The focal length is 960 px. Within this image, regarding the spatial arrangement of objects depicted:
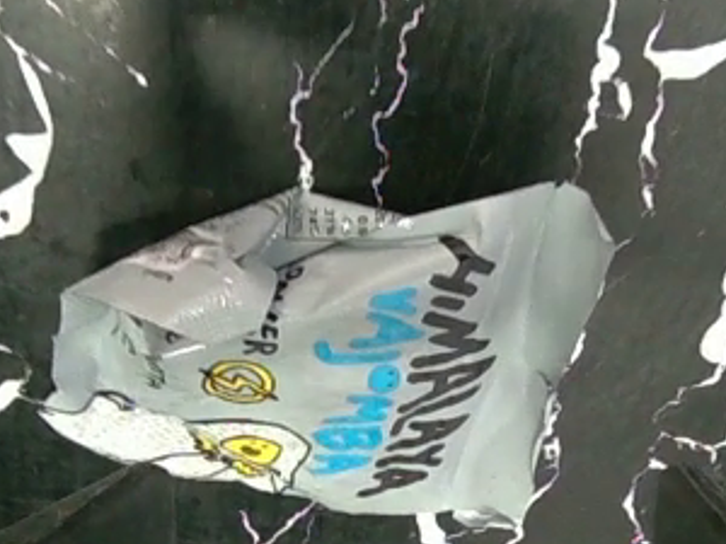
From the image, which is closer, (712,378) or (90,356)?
(90,356)

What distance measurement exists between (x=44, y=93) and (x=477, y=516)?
125 mm

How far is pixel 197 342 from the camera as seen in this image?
16.7cm

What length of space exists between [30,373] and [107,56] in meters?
0.068

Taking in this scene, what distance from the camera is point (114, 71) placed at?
6.49 inches

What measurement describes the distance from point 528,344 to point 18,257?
9.6 centimetres

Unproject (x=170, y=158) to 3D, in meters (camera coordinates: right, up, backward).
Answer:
(-0.033, 0.019, -0.172)

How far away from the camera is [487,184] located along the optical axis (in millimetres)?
175

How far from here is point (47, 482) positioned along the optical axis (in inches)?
8.23

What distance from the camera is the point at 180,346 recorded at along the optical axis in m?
0.168

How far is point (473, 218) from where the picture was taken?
0.522 ft

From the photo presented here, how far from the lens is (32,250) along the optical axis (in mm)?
181

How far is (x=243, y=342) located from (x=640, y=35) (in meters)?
0.085

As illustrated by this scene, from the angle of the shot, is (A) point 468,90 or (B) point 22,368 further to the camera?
(B) point 22,368

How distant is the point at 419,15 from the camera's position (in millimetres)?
160

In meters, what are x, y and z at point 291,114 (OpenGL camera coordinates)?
(-0.012, 0.026, -0.169)

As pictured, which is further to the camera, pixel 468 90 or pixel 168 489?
pixel 468 90
